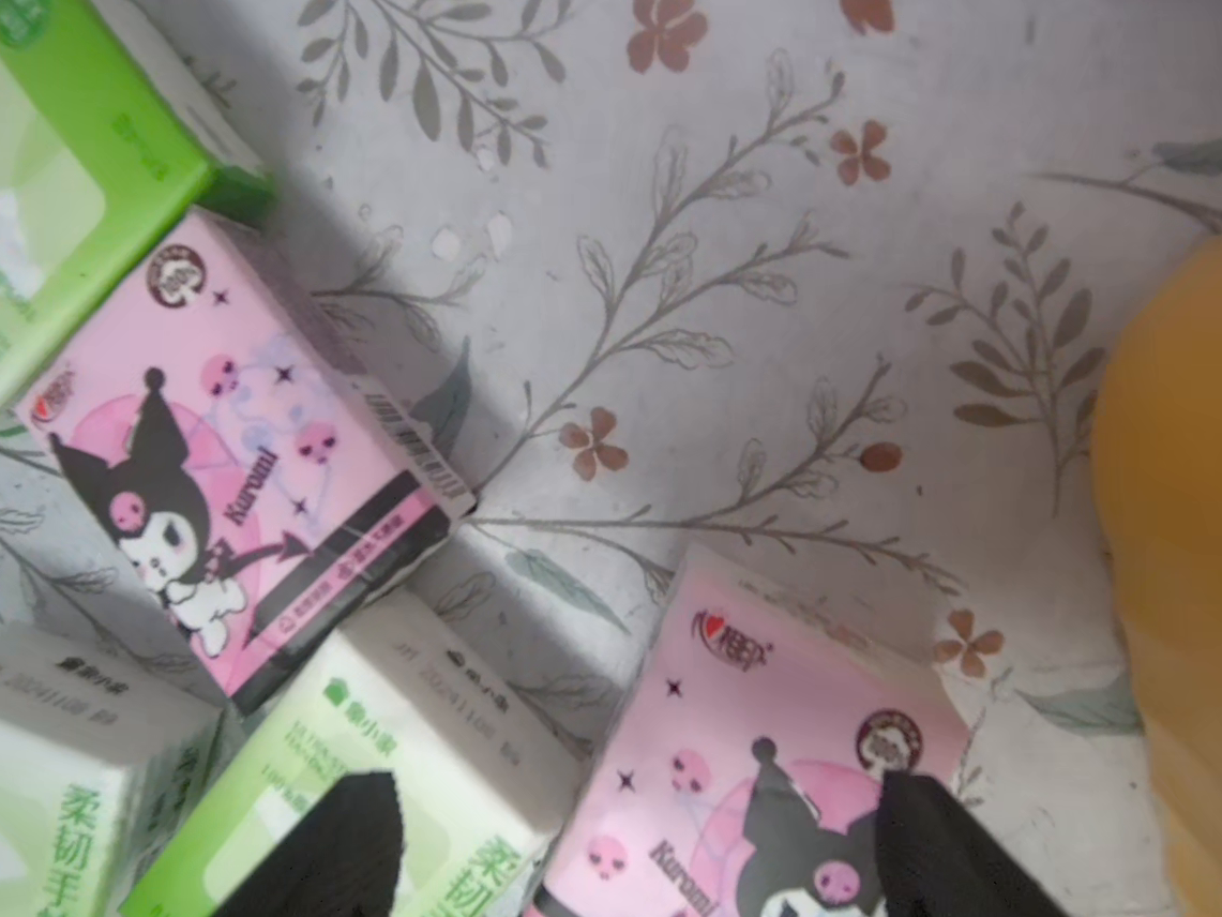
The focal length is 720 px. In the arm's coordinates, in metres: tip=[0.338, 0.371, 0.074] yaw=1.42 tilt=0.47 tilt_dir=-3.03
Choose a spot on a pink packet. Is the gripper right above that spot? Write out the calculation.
Pink packet: pixel (738, 815)
Where the gripper would land: (662, 719)
Gap right in the image ~ 0.013 m
Gap up in the image ~ -0.015 m
Image right, in the arm's axes = (cos(yaw), sin(yaw)) = (cos(1.42), sin(1.42)) = (0.150, 0.989)
Image up, in the arm's axes = (-sin(yaw), cos(yaw)) = (-0.989, 0.150)
Move = gap right * image right + gap up * image up = 0.013 * (0.150, 0.989) + (-0.015) * (-0.989, 0.150) = (0.017, 0.011) m
Goal = tip + move = (0.338, 0.371) + (0.017, 0.011) = (0.355, 0.382) m
Length of the move = sqrt(0.017**2 + 0.011**2) = 0.02025 m
Lined up (within 0.02 m)? 0.02025 >= 0.02, so no
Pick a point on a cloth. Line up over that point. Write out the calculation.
Cloth: pixel (729, 117)
Where the gripper would land: (662, 719)
Gap right in the image ~ 0.010 m
Gap up in the image ~ 0.106 m
Image right, in the arm's axes = (cos(yaw), sin(yaw)) = (cos(1.42), sin(1.42)) = (0.150, 0.989)
Image up, in the arm's axes = (-sin(yaw), cos(yaw)) = (-0.989, 0.150)
Move = gap right * image right + gap up * image up = 0.010 * (0.150, 0.989) + 0.106 * (-0.989, 0.150) = (-0.103, 0.026) m
Goal = tip + move = (0.338, 0.371) + (-0.103, 0.026) = (0.235, 0.397) m
Length of the move = sqrt((-0.103)**2 + 0.026**2) = 0.106 m
Already lined up (within 0.02 m)? 0.106 >= 0.02, so no
